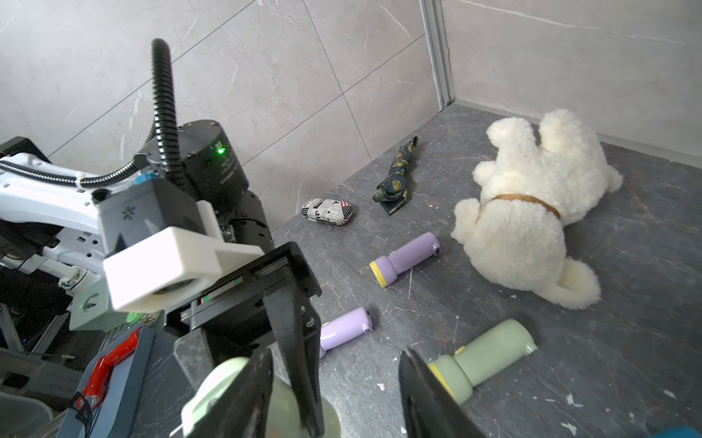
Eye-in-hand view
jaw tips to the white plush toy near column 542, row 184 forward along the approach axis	9.5 in
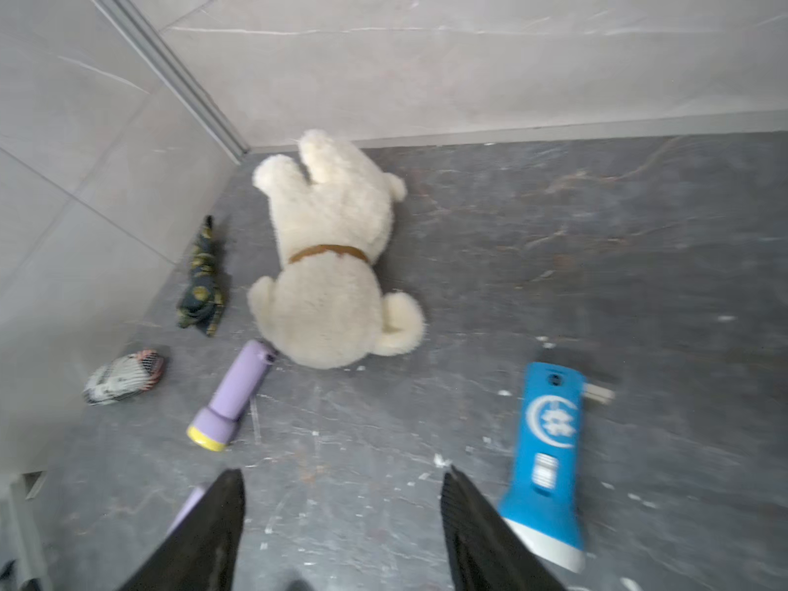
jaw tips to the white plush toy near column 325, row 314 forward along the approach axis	7.5 in
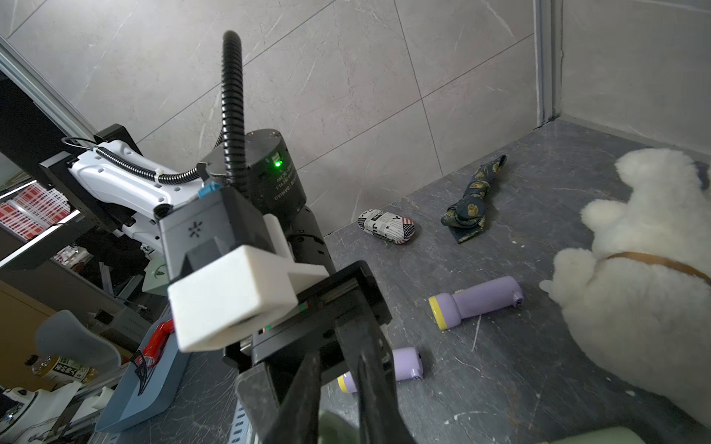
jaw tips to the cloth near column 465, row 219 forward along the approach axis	14.4 in
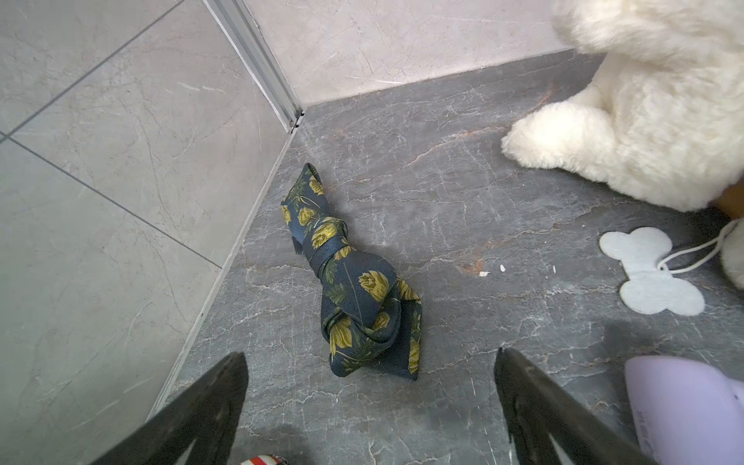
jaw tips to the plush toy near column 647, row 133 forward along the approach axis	3.6 in
